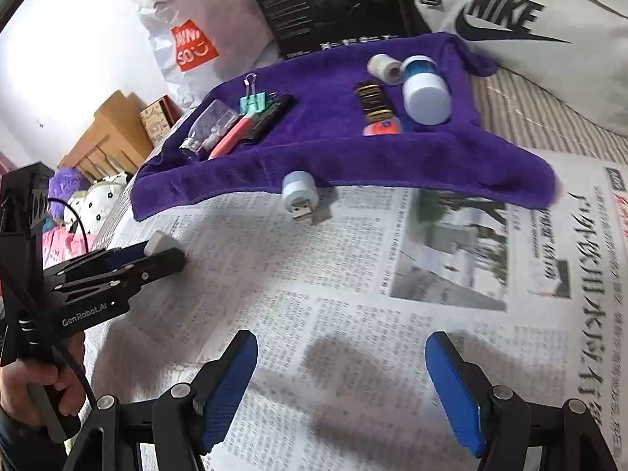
If the robot turns its camera a little to the left, does the newspaper located at [426, 317] move toward the middle of the view?
(a) no
(b) yes
Answer: (a)
Project the centers of the small white USB plug located at [298, 193] and the newspaper located at [426, 317] onto the image's horizontal axis. Which end of the resulting interval, right or left, comes from the small white USB plug located at [298, 193]?
(a) left
(b) right
Answer: (a)
